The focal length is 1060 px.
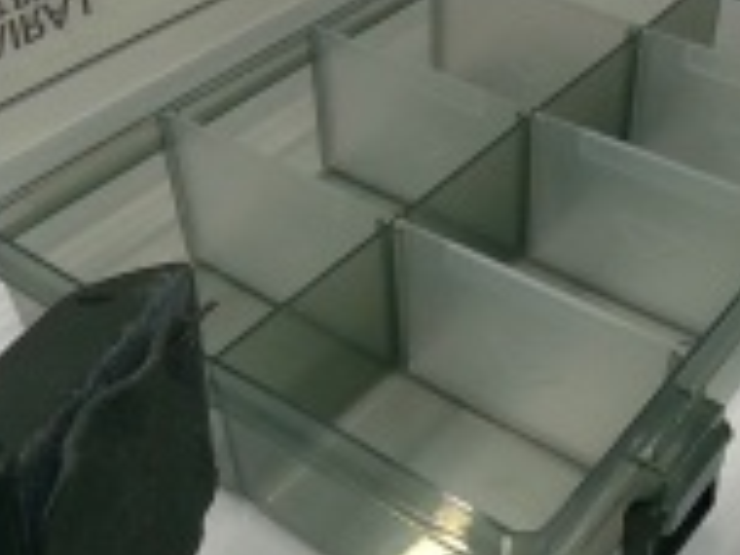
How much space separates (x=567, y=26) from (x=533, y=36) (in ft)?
0.037

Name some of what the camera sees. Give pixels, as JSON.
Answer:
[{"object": "box", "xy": [533, 279]}]

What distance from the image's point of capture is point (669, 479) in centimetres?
16.2

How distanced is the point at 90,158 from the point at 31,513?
0.157m

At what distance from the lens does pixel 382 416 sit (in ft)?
0.714

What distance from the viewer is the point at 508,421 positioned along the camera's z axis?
21.2 centimetres

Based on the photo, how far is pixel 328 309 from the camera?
0.197 m

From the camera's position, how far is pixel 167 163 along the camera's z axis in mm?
240

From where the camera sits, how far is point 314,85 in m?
0.272

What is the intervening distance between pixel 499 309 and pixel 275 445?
0.167 feet

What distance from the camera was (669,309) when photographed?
0.763ft

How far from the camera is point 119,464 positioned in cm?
8.6

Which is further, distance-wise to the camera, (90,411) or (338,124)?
(338,124)

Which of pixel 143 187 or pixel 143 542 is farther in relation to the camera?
pixel 143 187

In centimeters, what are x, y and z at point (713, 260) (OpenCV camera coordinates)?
(7.3, -0.4, 22.0)

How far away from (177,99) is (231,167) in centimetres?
2.1

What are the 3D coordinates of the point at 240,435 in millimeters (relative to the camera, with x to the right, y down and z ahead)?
(-22, 28, 186)

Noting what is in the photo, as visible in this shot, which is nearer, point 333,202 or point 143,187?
point 333,202
